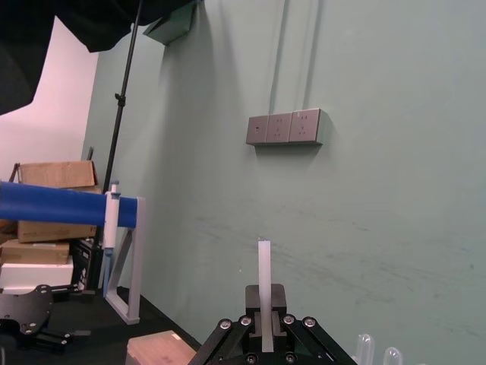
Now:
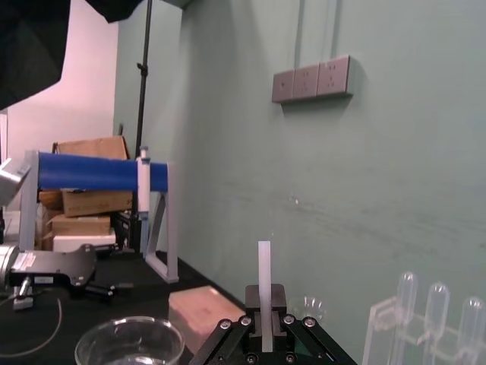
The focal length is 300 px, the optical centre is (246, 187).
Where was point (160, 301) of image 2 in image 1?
[118, 346]
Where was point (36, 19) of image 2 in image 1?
[14, 41]
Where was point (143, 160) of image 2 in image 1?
[112, 194]
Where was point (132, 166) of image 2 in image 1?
[100, 200]
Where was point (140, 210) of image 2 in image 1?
[104, 245]
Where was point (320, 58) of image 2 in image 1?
[293, 107]
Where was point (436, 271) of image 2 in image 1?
[395, 319]
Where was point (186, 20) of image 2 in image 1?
[168, 57]
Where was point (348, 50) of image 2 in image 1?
[320, 103]
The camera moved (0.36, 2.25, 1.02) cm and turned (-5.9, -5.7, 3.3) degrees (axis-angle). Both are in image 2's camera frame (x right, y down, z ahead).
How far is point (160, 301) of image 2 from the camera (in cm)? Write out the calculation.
Match in image 1: (118, 346)
Lens distortion: small
Without the rotation = (118, 346) rotated by (5.9, 5.7, -3.3) degrees = (165, 309)
Parallax in y = 309 - 301 = 8 px, too small to triangulate
Depth ~ 59.5 cm
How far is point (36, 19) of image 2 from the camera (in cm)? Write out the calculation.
Match in image 1: (14, 41)
Lens distortion: small
Without the rotation = (14, 41) rotated by (5.9, 5.7, -3.3) degrees = (39, 26)
Parallax in y = 26 - 19 = 7 px, too small to triangulate
Depth ~ 106.6 cm
